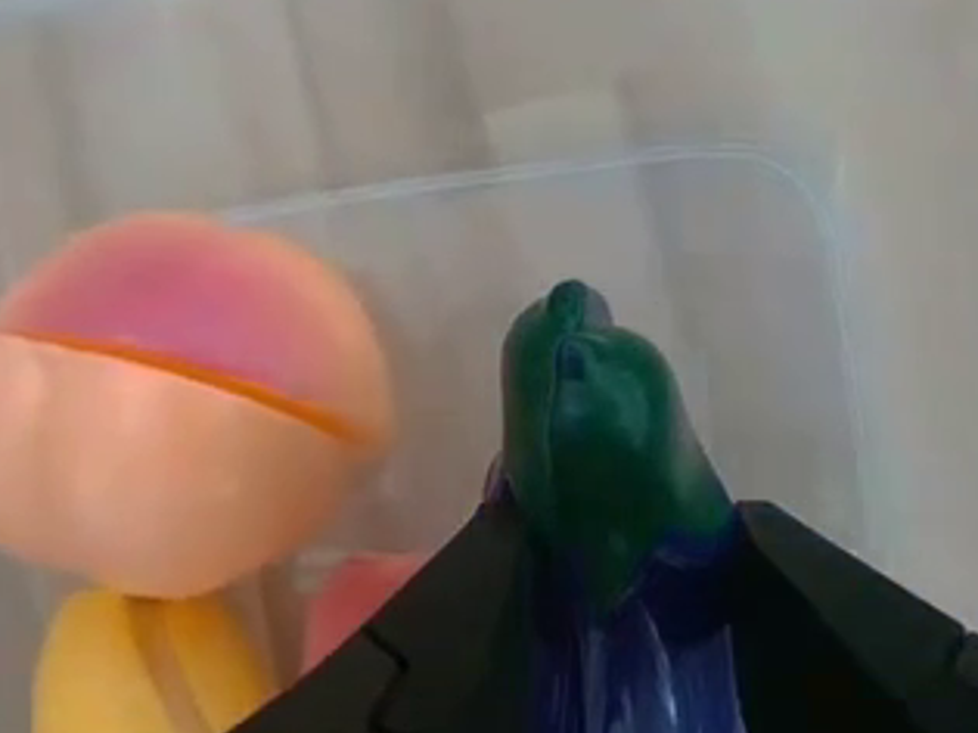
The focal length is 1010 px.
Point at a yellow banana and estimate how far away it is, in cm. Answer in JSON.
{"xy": [141, 675], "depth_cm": 13.7}
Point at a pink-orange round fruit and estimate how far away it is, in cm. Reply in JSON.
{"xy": [156, 396], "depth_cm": 11.9}
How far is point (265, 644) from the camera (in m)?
0.152
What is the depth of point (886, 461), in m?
0.167
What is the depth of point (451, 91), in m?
0.166
